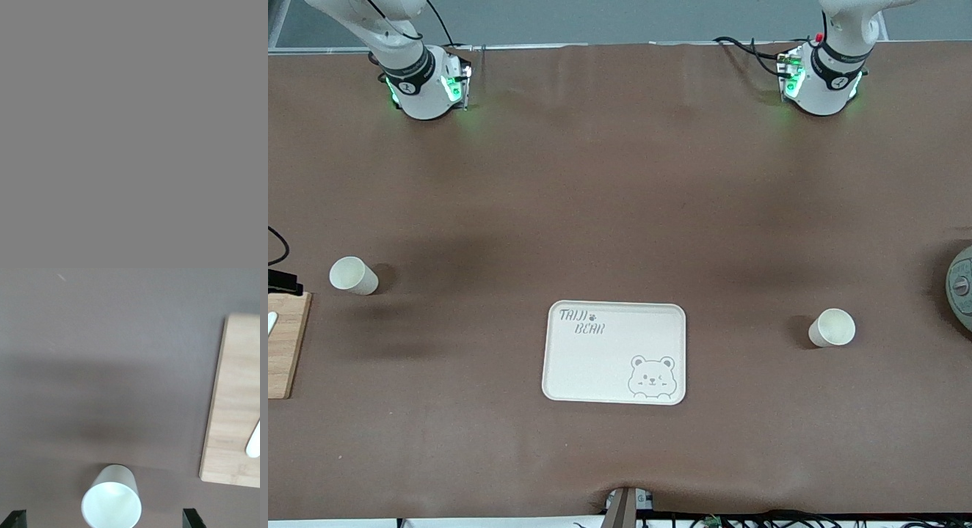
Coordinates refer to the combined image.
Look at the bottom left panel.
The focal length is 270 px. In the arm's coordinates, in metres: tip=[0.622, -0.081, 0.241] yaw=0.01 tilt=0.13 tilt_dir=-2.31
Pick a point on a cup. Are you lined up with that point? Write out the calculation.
Cup: pixel (111, 499)
Spot straight below the gripper: (127, 423)
Gap right in the picture ≈ -0.023 m
Gap up in the picture ≈ -0.109 m
Picture right, in the arm's axes = (cos(yaw), sin(yaw)) = (cos(0.01), sin(0.01)) = (1.000, 0.010)
Picture up, in the arm's axes = (-sin(yaw), cos(yaw)) = (-0.010, 1.000)
Move = gap right · picture right + gap up · picture up = -0.023 · (1.000, 0.010) + (-0.109) · (-0.010, 1.000) = (-0.022, -0.109) m
New position = tip + move = (0.622, -0.081) + (-0.022, -0.109) = (0.600, -0.190) m
Distance to move = √((-0.022)² + (-0.109)²) = 0.111 m
Lined up (within 0.02 m)? 0.111 ≥ 0.02, so no
